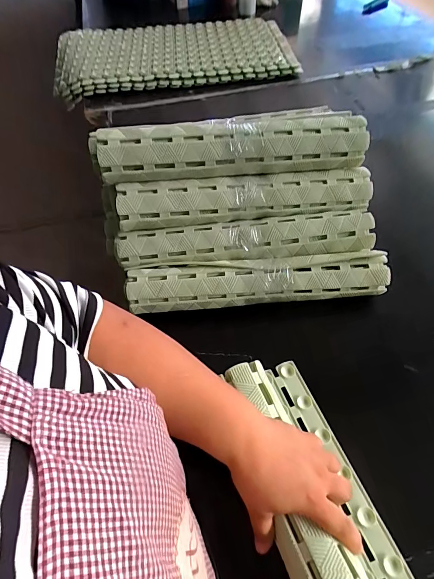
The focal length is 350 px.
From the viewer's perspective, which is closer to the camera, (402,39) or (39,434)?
(39,434)

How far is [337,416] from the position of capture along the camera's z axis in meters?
0.543

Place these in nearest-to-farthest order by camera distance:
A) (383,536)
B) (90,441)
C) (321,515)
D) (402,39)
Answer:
(90,441)
(321,515)
(383,536)
(402,39)

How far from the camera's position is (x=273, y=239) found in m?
0.538

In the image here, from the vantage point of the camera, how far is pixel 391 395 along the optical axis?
1.725 ft

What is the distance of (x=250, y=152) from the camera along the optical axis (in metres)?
0.501

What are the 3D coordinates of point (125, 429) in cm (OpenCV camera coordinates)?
(-5.8, 8.9, 22.0)

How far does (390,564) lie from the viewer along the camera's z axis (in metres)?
0.371

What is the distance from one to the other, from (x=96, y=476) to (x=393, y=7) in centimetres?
171.2

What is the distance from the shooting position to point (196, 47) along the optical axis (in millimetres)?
1055

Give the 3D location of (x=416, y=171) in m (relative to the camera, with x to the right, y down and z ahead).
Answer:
(0.475, -0.280, 0.829)

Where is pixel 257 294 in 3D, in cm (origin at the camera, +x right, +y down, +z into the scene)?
(6.2, 0.7, 53.2)

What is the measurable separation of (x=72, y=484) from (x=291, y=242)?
17.54 inches

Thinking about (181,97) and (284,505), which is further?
(181,97)

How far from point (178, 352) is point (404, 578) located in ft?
1.094

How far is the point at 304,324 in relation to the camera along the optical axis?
0.601 m

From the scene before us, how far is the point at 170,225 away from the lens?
540 millimetres

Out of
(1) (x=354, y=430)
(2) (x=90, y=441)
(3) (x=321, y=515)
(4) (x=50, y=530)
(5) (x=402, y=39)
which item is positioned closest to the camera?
(4) (x=50, y=530)

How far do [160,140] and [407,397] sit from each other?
20.44 inches

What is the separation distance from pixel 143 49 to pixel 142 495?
1252 mm

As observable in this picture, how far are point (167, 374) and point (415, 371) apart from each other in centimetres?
39.1

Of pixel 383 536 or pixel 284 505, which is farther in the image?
pixel 383 536

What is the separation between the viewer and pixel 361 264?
1.738 feet
